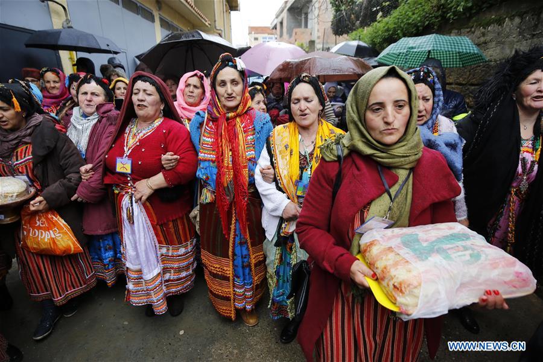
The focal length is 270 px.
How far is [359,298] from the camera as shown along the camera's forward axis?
1230 mm

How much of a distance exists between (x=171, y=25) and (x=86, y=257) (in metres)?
13.5

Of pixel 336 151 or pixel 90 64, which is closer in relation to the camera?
pixel 336 151

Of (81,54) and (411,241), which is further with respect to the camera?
(81,54)

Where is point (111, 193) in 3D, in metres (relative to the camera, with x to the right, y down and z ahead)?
(-1.43, 0.12, 2.43)

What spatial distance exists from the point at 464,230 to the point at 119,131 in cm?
248

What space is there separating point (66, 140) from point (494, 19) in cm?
600

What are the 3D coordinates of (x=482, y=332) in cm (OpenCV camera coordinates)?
(187, 134, 241)

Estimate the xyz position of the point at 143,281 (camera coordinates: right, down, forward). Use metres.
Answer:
(-1.12, 0.88, 2.39)

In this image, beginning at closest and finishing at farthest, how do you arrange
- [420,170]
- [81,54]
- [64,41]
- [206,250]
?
[420,170] < [206,250] < [64,41] < [81,54]

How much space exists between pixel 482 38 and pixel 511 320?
14.3 feet

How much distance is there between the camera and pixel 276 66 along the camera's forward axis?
5.14m

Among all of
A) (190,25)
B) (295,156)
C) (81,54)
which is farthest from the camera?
(190,25)

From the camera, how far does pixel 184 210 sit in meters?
2.52

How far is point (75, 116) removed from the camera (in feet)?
9.17

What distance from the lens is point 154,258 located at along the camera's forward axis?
2.38 meters

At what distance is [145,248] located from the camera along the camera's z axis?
7.60 ft

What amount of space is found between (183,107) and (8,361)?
262 cm

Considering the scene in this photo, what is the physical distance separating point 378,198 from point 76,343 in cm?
279

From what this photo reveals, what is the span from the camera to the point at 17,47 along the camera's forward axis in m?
4.84

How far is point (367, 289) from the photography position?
3.80ft

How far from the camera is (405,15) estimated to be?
6.57 meters

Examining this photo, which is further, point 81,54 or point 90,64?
point 81,54
